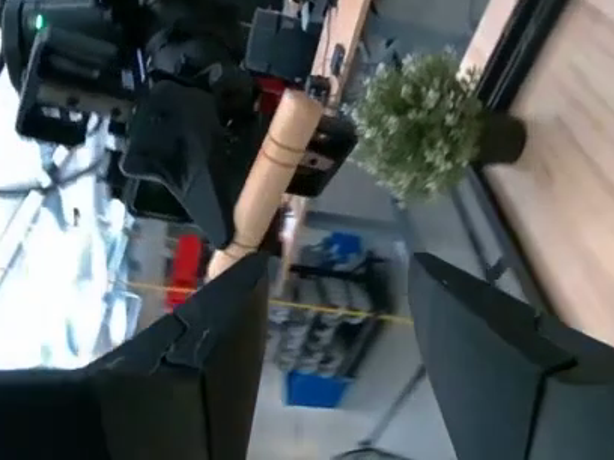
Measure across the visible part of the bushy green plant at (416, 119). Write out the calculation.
Physical size ≈ 17.0 cm
Edge pixels: (414, 199), (419, 56)
Size in the image = √((419 - 414)² + (199 - 56)²) = 143 px
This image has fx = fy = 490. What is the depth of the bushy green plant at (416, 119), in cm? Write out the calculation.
Distance = focal length · physical size / size in the image = 490 · 17.0 / 143 = 58.3 cm
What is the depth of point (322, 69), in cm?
234.3
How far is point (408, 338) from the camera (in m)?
2.83
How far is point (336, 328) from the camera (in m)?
3.27
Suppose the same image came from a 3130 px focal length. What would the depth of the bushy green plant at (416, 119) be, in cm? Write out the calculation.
Distance = focal length · physical size / size in the image = 3130 · 17.0 / 143 = 372.1 cm
